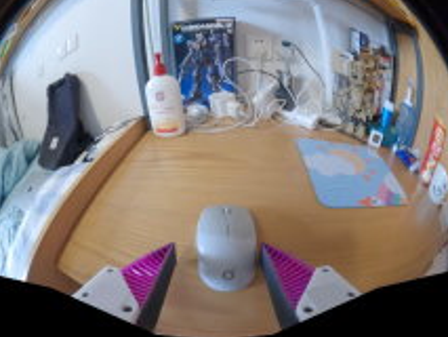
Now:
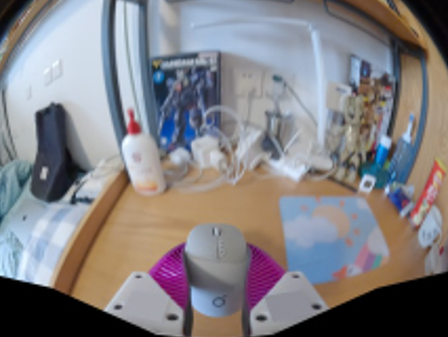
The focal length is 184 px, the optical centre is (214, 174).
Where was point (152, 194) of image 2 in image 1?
[171, 136]
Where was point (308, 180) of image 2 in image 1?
[320, 129]
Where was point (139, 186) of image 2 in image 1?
[159, 128]
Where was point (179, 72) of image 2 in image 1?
[198, 34]
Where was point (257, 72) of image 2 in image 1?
[268, 38]
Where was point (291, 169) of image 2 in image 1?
[304, 117]
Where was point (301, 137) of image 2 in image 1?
[311, 99]
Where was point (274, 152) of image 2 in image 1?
[288, 101]
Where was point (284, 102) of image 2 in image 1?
[294, 65]
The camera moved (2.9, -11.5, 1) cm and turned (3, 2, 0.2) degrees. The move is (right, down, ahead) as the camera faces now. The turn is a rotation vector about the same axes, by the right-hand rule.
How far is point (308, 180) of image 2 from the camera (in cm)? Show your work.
Same point in image 1: (320, 129)
Lens distortion: too large to triangulate
Depth ≈ 44.3 cm
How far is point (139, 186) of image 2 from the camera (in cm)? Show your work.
Same point in image 1: (159, 128)
Lens distortion: too large to triangulate
Depth ≈ 40.7 cm
